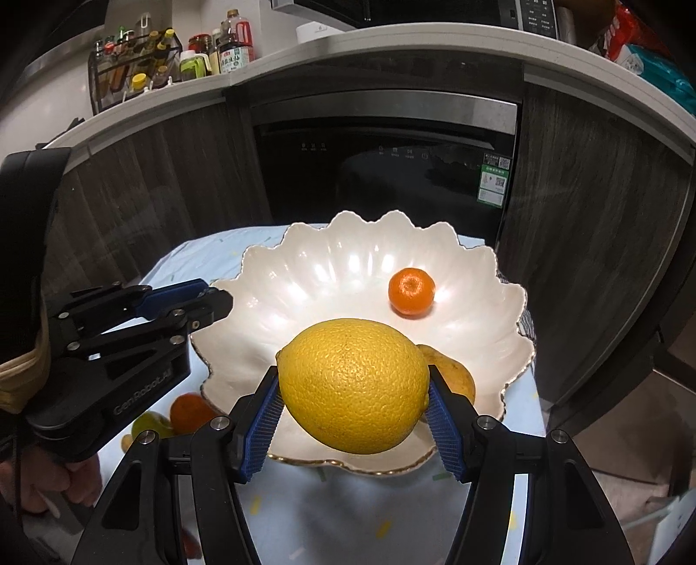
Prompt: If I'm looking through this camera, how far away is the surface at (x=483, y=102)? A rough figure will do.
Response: ~0.27 meters

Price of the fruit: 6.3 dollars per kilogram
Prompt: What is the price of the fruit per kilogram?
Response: 6.3 dollars

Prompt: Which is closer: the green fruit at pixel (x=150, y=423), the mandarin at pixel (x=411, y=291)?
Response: The green fruit

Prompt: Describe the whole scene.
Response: A black gripper with blue pads holds a lemon over a white scalloped bowl on a cloth-covered table. A small orange citrus fruit and another yellowish fruit are in the bowl, and more fruit lies on the table to the left. Behind it are dark kitchen cabinets, a built-in appliance and a counter with bottles on a rack.

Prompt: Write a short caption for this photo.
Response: Gripper holding fruit in a kitchen

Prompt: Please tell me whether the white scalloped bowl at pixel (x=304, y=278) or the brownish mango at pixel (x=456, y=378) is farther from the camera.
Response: The white scalloped bowl

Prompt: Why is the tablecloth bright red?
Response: It isn't red; it's light blue.

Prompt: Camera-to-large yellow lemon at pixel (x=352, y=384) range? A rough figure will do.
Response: ~0.08 meters

